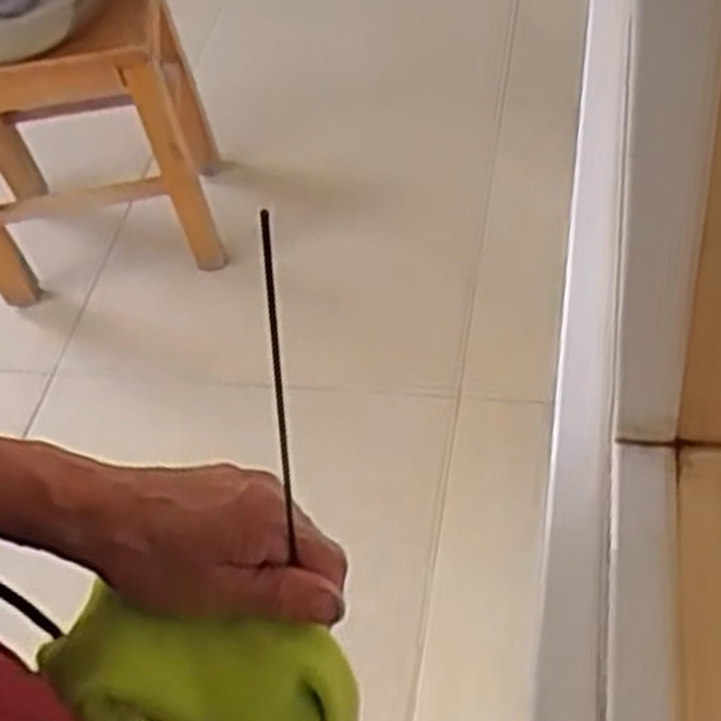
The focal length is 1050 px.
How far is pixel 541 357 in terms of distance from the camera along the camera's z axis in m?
1.501

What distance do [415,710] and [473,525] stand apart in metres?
0.241

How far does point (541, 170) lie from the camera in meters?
1.672

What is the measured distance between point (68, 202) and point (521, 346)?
705mm

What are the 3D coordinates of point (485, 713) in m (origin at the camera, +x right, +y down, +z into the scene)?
(0.152, 0.405, 1.294)

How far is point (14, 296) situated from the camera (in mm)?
1709

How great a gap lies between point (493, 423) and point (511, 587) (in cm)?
22.6

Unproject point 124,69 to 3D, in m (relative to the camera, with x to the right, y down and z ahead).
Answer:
(-0.303, -0.379, 1.365)

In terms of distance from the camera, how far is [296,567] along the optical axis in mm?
466

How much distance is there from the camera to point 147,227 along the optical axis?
5.573ft

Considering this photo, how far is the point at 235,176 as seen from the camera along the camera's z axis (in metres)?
1.807

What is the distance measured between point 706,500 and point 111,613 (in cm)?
28.0

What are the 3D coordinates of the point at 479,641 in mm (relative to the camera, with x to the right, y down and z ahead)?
(151, 339, 1350)

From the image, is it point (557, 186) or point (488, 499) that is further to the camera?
point (557, 186)

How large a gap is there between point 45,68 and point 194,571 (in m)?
1.049

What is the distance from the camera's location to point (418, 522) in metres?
1.468

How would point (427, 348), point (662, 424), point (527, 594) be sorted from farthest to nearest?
1. point (427, 348)
2. point (527, 594)
3. point (662, 424)

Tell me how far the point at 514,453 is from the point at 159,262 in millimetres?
664

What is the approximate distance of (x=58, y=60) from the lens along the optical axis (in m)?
1.319

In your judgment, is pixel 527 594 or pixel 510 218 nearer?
pixel 527 594

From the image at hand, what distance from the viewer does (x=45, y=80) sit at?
4.466 ft

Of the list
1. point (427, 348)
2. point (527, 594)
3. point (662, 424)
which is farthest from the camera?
point (427, 348)

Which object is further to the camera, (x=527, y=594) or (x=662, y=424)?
(x=527, y=594)
